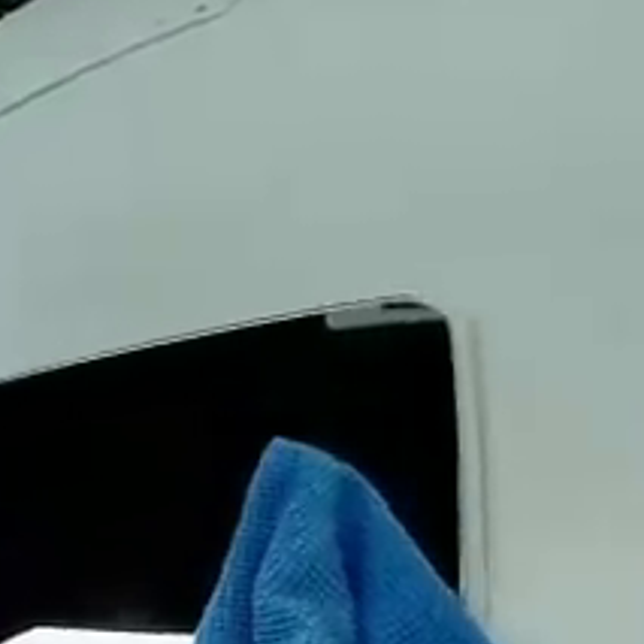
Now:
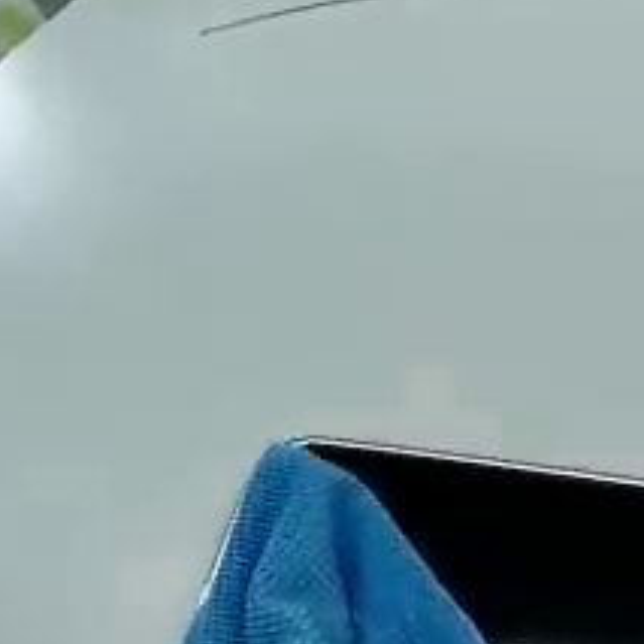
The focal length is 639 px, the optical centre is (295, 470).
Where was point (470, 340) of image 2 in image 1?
[40, 313]
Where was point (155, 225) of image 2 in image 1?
out of view
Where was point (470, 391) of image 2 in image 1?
[33, 343]
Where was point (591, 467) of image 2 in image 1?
[83, 362]
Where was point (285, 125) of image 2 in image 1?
out of view
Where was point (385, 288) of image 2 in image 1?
[6, 299]
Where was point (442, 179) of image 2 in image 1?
[54, 216]
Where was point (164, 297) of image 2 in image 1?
out of view
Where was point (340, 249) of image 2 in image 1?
out of view
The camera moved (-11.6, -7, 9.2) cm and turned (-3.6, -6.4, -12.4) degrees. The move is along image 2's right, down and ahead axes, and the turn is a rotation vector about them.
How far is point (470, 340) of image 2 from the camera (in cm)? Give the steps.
In image 1: (40, 313)
Lens distortion: too large to triangulate
Depth ≈ 17.8 cm
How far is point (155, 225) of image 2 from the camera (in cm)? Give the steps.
In image 1: out of view, so can't triangulate
Depth ≈ 27.0 cm
